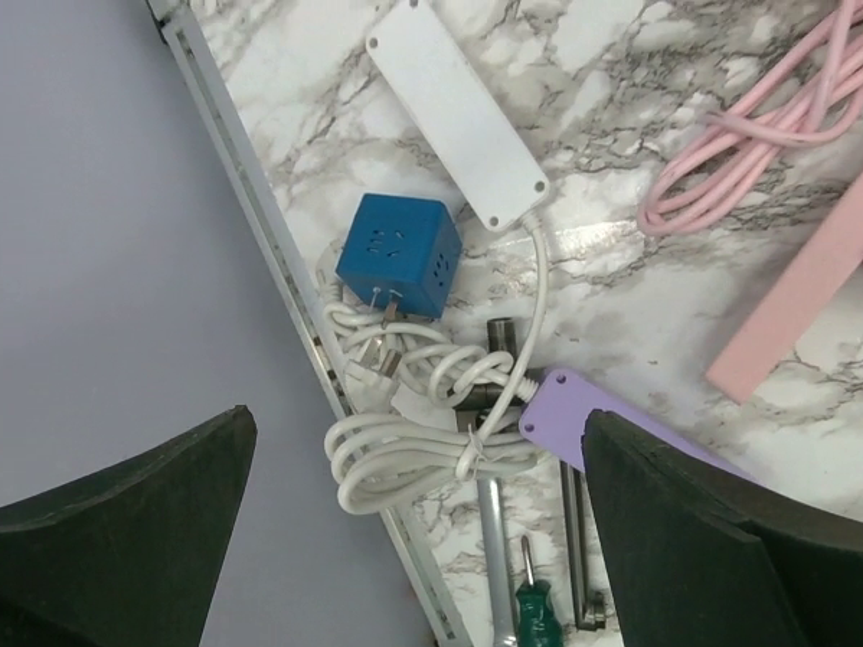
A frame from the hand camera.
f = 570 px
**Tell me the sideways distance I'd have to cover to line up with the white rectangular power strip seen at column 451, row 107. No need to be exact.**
right: 1 centimetre

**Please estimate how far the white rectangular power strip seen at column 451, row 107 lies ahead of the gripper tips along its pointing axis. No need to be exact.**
approx. 27 centimetres

